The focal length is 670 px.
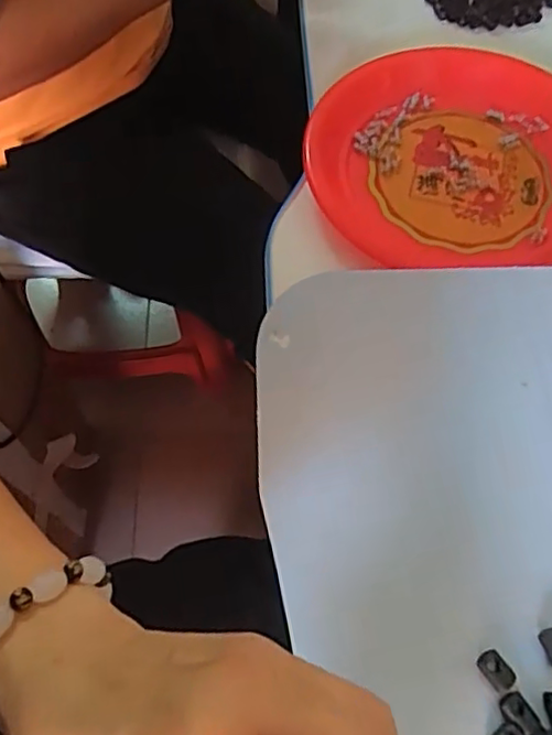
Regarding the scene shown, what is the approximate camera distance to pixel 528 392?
14.01 inches

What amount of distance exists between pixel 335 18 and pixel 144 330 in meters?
0.672

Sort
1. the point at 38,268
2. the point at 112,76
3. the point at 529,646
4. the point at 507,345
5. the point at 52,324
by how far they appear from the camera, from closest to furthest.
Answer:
the point at 529,646 → the point at 507,345 → the point at 112,76 → the point at 38,268 → the point at 52,324

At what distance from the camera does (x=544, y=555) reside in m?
0.327

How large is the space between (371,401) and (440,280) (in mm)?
79

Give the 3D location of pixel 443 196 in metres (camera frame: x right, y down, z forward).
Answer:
(0.123, -0.128, 0.485)

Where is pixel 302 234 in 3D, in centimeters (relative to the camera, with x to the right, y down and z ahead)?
(1.9, -9.8, 47.7)

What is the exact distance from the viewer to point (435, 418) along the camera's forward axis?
0.354 meters

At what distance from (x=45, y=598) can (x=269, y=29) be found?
73.9 cm

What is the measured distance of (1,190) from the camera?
599mm

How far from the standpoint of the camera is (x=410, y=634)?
1.021 feet

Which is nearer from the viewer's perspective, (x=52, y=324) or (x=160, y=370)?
(x=160, y=370)

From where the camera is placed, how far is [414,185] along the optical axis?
0.489 m

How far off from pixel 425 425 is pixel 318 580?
0.095 metres

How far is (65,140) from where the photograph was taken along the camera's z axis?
1.962 ft

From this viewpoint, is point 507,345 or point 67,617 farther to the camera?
point 507,345

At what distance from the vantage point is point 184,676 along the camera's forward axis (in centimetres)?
20.5

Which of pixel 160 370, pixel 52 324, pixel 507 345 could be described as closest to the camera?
pixel 507 345

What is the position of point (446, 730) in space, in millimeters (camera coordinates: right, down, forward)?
(71, 148, 296)

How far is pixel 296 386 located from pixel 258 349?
28 millimetres

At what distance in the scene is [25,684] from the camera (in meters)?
0.230

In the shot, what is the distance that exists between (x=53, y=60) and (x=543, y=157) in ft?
1.314

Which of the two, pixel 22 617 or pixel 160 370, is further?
pixel 160 370
